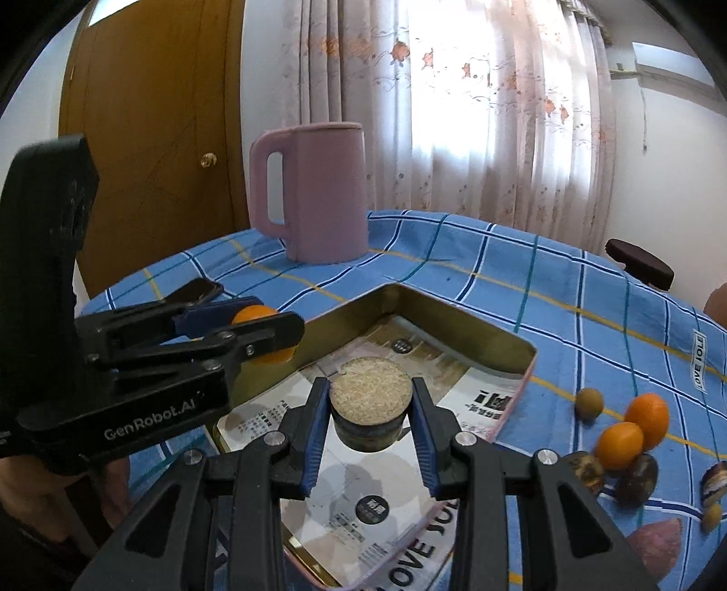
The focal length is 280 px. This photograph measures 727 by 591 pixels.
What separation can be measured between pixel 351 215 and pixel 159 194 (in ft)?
2.770

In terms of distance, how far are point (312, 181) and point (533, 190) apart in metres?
1.433

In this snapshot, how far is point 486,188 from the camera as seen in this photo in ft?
3.964

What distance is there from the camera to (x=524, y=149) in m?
1.083

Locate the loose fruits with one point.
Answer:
[636,430]

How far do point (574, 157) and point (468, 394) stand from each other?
2.054 metres

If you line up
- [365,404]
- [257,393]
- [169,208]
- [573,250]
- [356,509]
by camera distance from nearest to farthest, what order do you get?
1. [365,404]
2. [356,509]
3. [257,393]
4. [573,250]
5. [169,208]

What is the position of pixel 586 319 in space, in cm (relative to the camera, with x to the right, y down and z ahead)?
(27.7, 0.8, 27.2)

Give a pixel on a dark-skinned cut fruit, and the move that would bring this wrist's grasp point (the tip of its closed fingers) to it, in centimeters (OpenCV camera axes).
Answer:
[370,409], offset (0.1, 0.0, -2.7)

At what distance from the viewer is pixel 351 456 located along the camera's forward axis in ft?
0.520

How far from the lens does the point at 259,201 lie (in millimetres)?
348

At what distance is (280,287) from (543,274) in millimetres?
354

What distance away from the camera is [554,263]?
1.052 ft

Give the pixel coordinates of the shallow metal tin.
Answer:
[530, 359]

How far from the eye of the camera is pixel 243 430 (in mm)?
169

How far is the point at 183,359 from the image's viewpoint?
0.274 ft

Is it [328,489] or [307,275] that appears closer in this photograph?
[328,489]

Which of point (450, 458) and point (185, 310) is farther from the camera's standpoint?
point (185, 310)

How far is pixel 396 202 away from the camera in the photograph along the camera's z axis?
104.1 cm

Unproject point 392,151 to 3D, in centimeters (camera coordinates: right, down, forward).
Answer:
(9.9, -62.4, 94.3)
